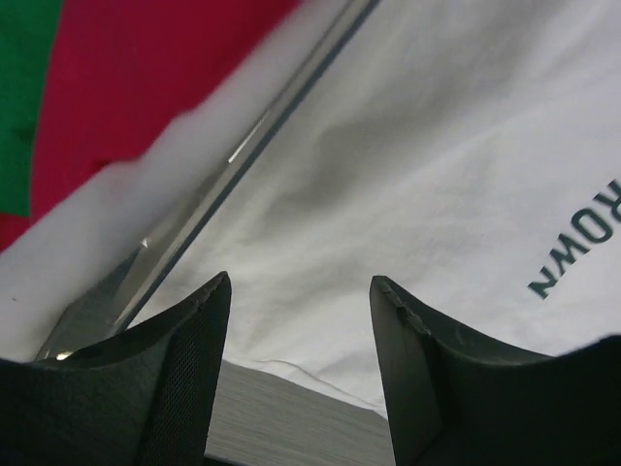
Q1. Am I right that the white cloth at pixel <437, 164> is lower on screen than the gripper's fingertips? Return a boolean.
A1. False.

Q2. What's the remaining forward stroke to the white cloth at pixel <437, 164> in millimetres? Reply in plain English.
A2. 59 mm forward.

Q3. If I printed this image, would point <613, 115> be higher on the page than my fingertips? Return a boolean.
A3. True.

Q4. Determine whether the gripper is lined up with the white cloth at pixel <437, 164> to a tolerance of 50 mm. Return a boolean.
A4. false

